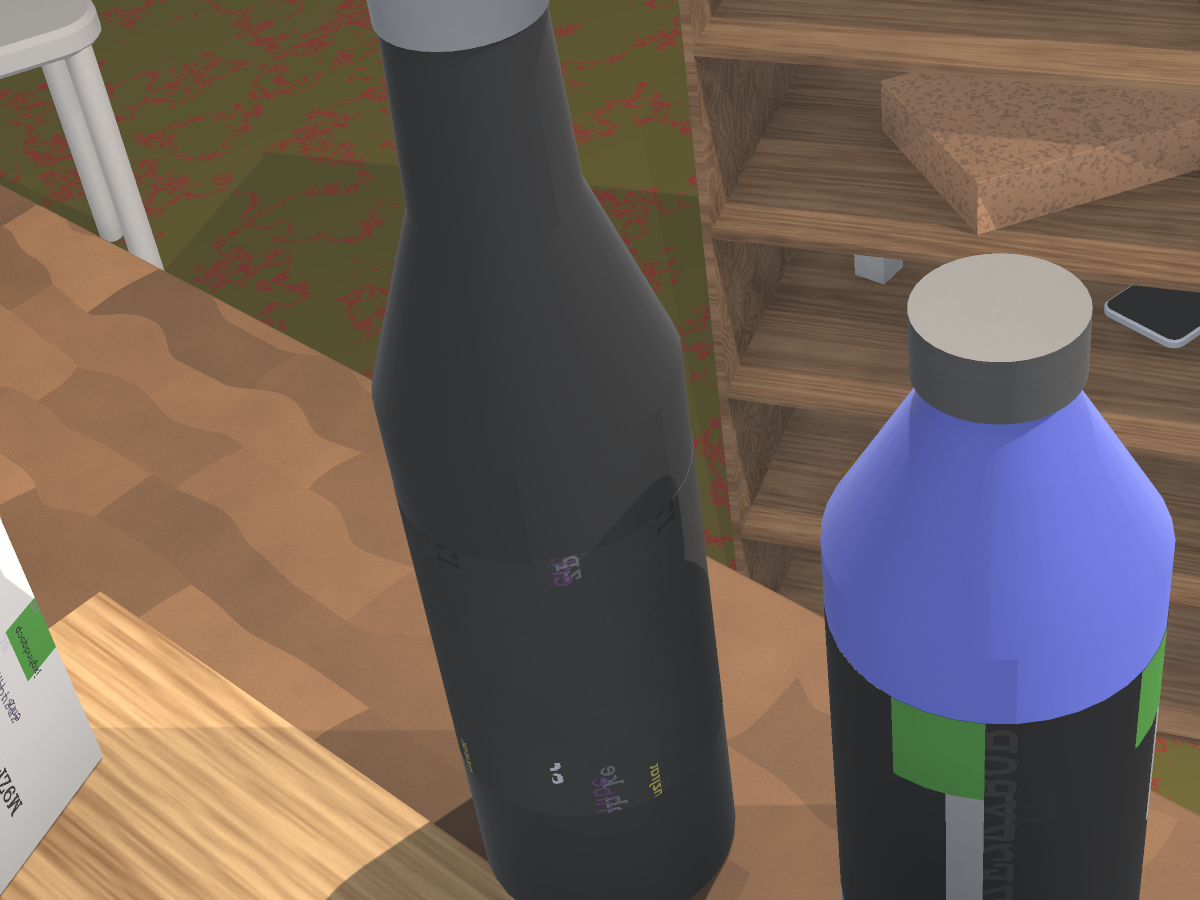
proximity winner the bottle near (995, 610) vs the surface at (991, 80) = the bottle near (995, 610)
depth to the surface at (546, 690) = 0.383 metres
farther from viewpoint the surface at (492, 727) vs the surface at (98, 28) = the surface at (98, 28)
the surface at (1196, 791) or the surface at (466, 580) farther away = the surface at (1196, 791)
depth at the surface at (1083, 171) = 1.358 metres
